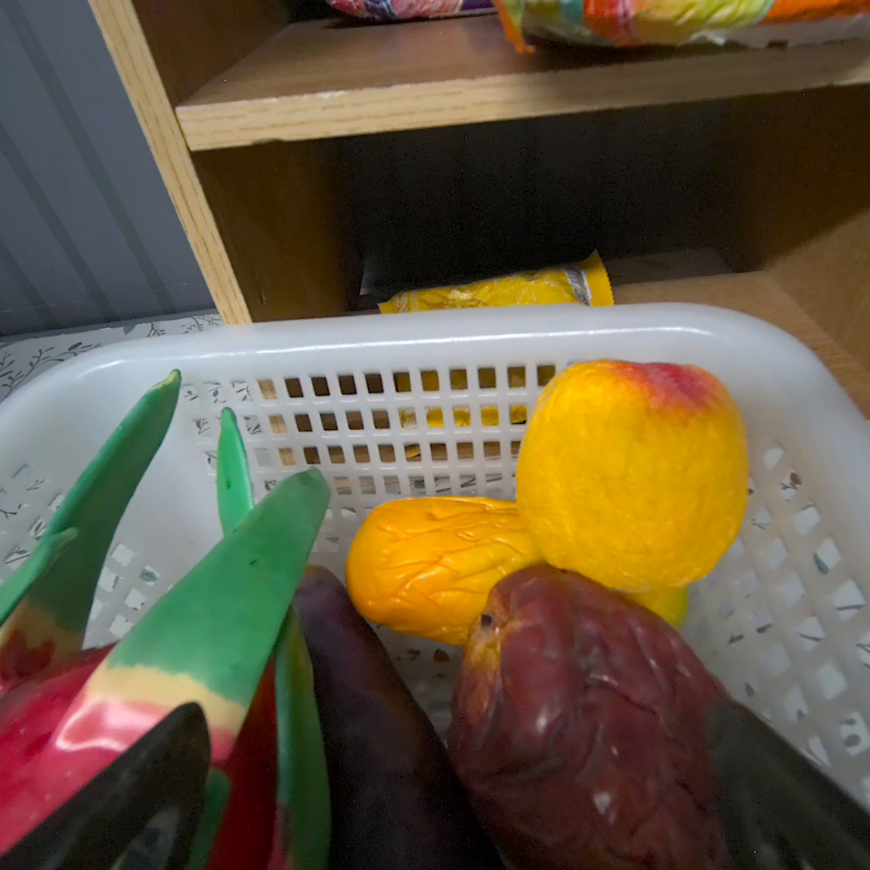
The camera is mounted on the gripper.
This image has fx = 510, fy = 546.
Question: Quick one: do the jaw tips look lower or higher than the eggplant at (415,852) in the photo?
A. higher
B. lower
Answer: A. higher

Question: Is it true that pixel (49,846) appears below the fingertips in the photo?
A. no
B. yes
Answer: B. yes

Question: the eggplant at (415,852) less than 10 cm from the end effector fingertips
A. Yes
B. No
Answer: A. Yes

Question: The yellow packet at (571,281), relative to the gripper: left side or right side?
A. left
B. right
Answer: B. right

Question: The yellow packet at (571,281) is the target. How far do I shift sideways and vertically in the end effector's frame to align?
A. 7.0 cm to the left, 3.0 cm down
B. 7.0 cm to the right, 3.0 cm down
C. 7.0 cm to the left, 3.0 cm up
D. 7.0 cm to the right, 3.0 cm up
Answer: D. 7.0 cm to the right, 3.0 cm up

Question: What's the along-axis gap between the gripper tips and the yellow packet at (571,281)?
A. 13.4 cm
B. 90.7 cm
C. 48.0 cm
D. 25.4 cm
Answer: D. 25.4 cm

